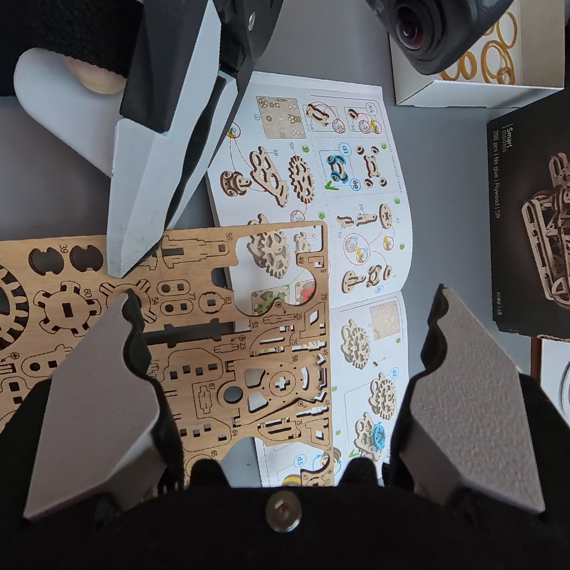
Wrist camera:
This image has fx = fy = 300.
Q1. How far back from the lens is the laser-cut wooden parts sheet located at [201, 369]? Answer in cm. Round it. Use a full sentence.
A1. The distance from the camera to the laser-cut wooden parts sheet located at [201, 369] is 15 cm.

Q2. What's the range from the camera to the spot at [329, 220]? Answer in cm. Round it. Use a full sentence.
A2. Along the camera's viewing axis, the spot at [329, 220] is 19 cm out.

Q3. Which is farther out, the open instruction booklet located at [357, 175] or the spot at [316, 342]? Use a full sentence.
A3. Given the open instruction booklet located at [357, 175] and the spot at [316, 342], the farther one from the lens is the open instruction booklet located at [357, 175].

Q4. hey which is further back, the spot at [323, 229] or the spot at [533, 226]
Use a full sentence.
A4. Depth comparison of the spot at [323, 229] and the spot at [533, 226]: the farther is the spot at [533, 226].

Q5. So how far away from us is the spot at [54, 467] in this picture? Answer in cm. Round it. Use a full sentence.
A5. From the viewpoint of this photo, the spot at [54, 467] is 6 cm away.

Q6. How do the spot at [422, 135] and the spot at [213, 1] compare, which is closer to the camera? Use a full sentence.
A6. Between the spot at [422, 135] and the spot at [213, 1], the lens is nearest to the spot at [213, 1].

